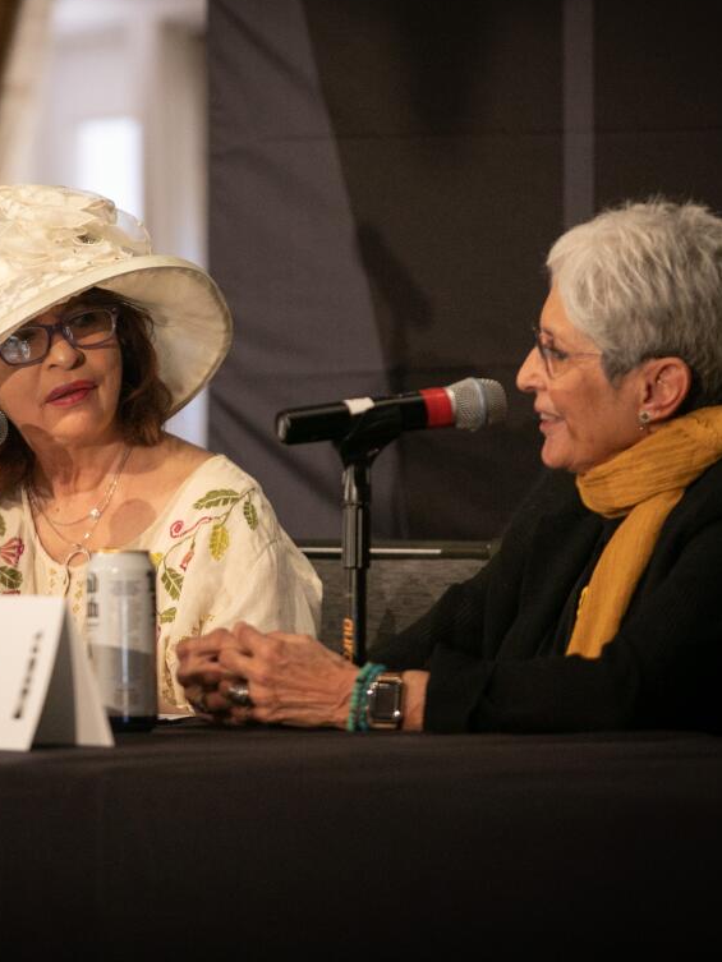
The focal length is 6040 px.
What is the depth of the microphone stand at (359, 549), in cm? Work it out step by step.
Opposite edges: (378, 408), (343, 654)
Physical size ≈ 22.0 cm
Size in the image = √((378 − 343)² + (654 − 408)²) = 248 px
Distance from the camera = focal length × physical size ÷ size in the image = 6040 × 22.0 ÷ 248 = 535.8 cm
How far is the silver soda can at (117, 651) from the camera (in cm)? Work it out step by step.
Opposite edges: (120, 551), (123, 730)
Physical size ≈ 15.3 cm
Size in the image = √((123 − 120)² + (730 − 551)²) = 179 px
Distance from the camera = focal length × physical size ÷ size in the image = 6040 × 15.3 ÷ 179 = 516.3 cm
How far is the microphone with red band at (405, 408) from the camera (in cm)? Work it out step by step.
Opposite edges: (277, 437), (505, 398)
Physical size ≈ 20.6 cm
Size in the image = √((505 − 277)² + (437 − 398)²) = 231 px
Distance from the camera = focal length × physical size ÷ size in the image = 6040 × 20.6 ÷ 231 = 538.6 cm
